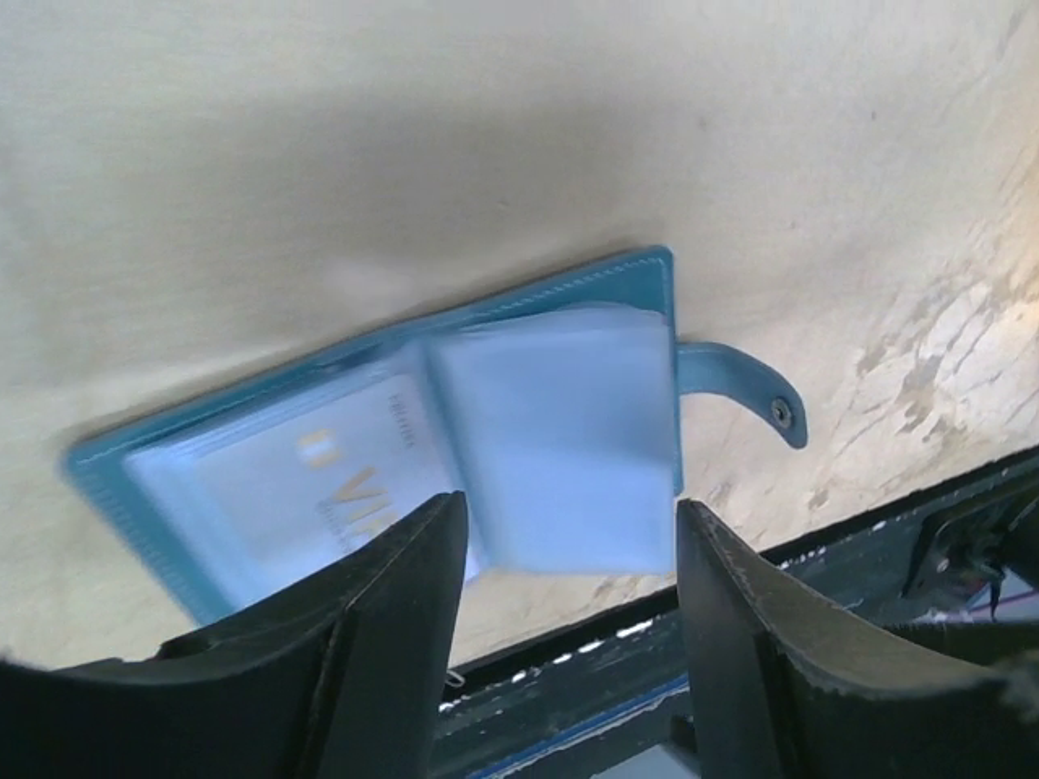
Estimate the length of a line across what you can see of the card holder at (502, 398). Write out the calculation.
Physical span ~ 18.3 cm
Opposite edges: (150, 566), (774, 371)
Span in pixels = sqrt((774 - 150)**2 + (566 - 371)**2) = 654 px
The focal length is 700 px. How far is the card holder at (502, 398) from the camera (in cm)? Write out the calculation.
Distance = focal length * physical span / span in pixels = 700 * 18.3 / 654 = 19.6 cm
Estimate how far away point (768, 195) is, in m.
0.22
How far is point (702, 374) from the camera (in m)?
0.24
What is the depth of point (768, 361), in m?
0.27
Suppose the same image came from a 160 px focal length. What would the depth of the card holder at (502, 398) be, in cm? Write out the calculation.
Distance = focal length * physical span / span in pixels = 160 * 18.3 / 654 = 4.5 cm
